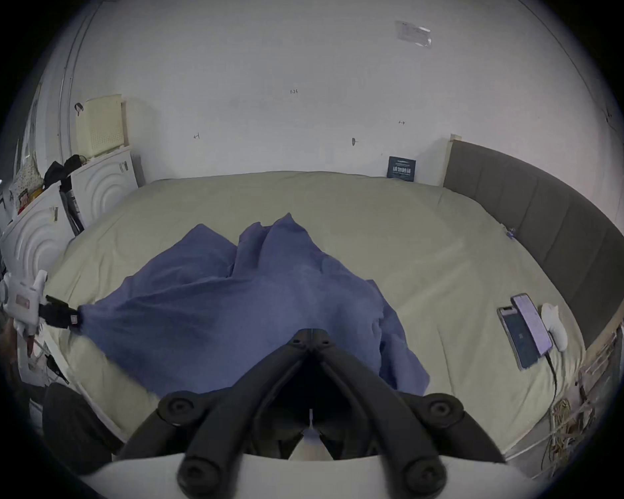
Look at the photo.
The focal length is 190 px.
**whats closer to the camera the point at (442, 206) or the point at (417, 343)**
The point at (417, 343)

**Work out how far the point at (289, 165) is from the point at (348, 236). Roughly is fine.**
78 cm

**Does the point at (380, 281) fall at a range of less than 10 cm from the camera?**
No

